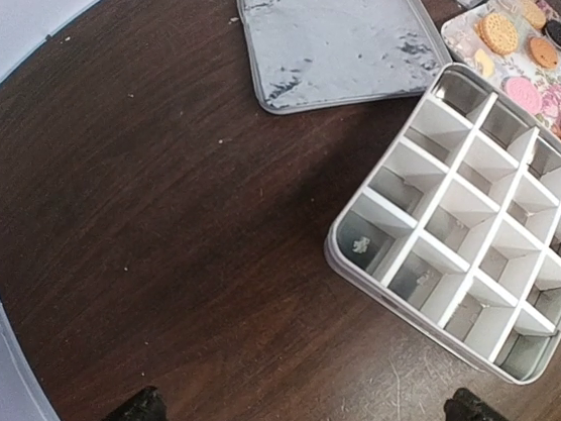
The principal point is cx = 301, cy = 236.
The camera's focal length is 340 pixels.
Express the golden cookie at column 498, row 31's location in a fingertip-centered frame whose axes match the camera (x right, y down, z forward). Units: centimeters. [20.2, -26.5, 17.5]
